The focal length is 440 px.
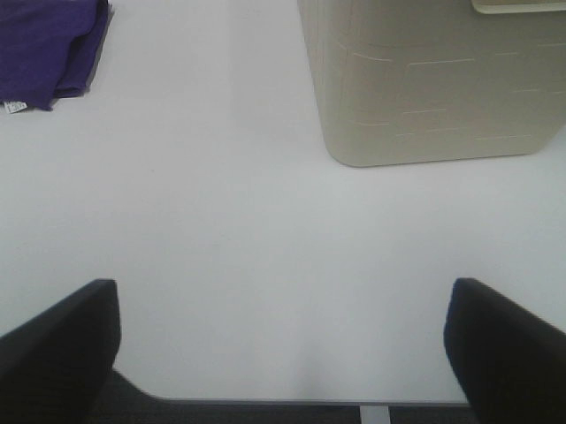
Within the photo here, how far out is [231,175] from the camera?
412mm

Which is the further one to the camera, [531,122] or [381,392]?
[531,122]

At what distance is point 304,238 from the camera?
0.373m

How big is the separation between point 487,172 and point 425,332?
0.169 metres

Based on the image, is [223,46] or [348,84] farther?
[223,46]

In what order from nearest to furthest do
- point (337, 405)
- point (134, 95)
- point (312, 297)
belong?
point (337, 405) → point (312, 297) → point (134, 95)

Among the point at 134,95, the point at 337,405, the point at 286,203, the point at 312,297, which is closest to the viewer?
the point at 337,405

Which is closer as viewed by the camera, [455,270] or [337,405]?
[337,405]

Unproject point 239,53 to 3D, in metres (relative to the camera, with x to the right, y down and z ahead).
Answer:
(-0.050, -0.165, 0.509)

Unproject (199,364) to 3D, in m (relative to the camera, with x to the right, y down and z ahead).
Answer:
(-0.060, 0.120, 0.318)

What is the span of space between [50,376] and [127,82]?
0.446 meters

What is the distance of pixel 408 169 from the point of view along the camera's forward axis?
41.2 centimetres

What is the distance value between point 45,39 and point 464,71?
43.9cm

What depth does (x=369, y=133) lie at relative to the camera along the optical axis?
0.363 m

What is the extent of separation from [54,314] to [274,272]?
0.268 meters

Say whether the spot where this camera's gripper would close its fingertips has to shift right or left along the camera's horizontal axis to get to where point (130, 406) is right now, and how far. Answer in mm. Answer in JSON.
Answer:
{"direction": "left", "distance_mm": 104}

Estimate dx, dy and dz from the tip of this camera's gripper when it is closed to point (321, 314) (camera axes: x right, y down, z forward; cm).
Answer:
(2.9, 5.8, 21.6)

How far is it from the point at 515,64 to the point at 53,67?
1.431 feet

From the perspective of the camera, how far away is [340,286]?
0.349m

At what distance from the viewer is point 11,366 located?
76 millimetres

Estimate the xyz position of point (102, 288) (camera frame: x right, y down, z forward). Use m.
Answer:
(-0.044, 0.022, 0.108)

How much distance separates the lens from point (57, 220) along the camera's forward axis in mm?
387

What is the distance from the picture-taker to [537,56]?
0.983 ft

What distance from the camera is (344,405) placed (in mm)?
302

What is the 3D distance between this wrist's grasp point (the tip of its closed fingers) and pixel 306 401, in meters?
0.213

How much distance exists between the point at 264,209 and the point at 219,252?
0.181 feet

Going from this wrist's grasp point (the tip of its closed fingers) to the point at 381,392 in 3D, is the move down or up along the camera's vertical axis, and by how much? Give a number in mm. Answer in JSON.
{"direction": "down", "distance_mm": 103}
